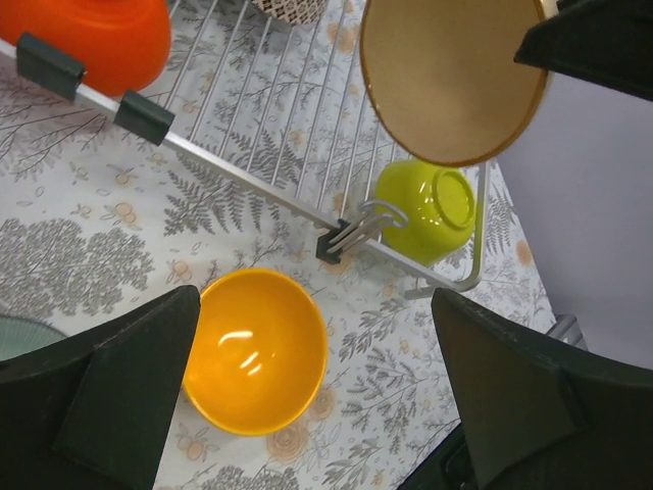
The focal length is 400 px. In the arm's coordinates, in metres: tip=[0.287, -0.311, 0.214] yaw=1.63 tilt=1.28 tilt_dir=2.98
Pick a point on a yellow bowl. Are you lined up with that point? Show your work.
Yellow bowl: at (259, 352)
Where the gripper would land if lowered vertically: (163, 339)
Offset right in the picture ≈ 0.069 m
Offset up in the picture ≈ -0.007 m
Picture right, in the arm's axes = (cos(yaw), sin(yaw)) = (cos(1.63), sin(1.63)) = (-0.059, 0.998)
Picture up, in the arm's axes = (-sin(yaw), cos(yaw)) = (-0.998, -0.059)
Move = offset right × picture right + offset up × picture up = 0.069 × (-0.059, 0.998) + (-0.007) × (-0.998, -0.059) = (0.003, 0.069) m
Goal = tip + move = (0.287, -0.311) + (0.003, 0.069) = (0.290, -0.242) m
Length of the move = √(0.003² + 0.069²) = 0.069 m
Lined up (within 0.02 m)? 0.069 ≥ 0.02, so no
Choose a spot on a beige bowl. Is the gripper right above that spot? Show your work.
Beige bowl: at (450, 92)
Where the gripper would land if lowered vertically: (163, 339)
Offset right in the picture ≈ 0.083 m
Offset up in the picture ≈ 0.125 m
Picture right, in the arm's axes = (cos(yaw), sin(yaw)) = (cos(1.63), sin(1.63)) = (-0.059, 0.998)
Picture up, in the arm's axes = (-sin(yaw), cos(yaw)) = (-0.998, -0.059)
Move = offset right × picture right + offset up × picture up = 0.083 × (-0.059, 0.998) + 0.125 × (-0.998, -0.059) = (-0.130, 0.075) m
Goal = tip + move = (0.287, -0.311) + (-0.130, 0.075) = (0.157, -0.236) m
Length of the move = √((-0.130)² + 0.075²) = 0.150 m
Lined up (within 0.02 m)? 0.150 ≥ 0.02, so no
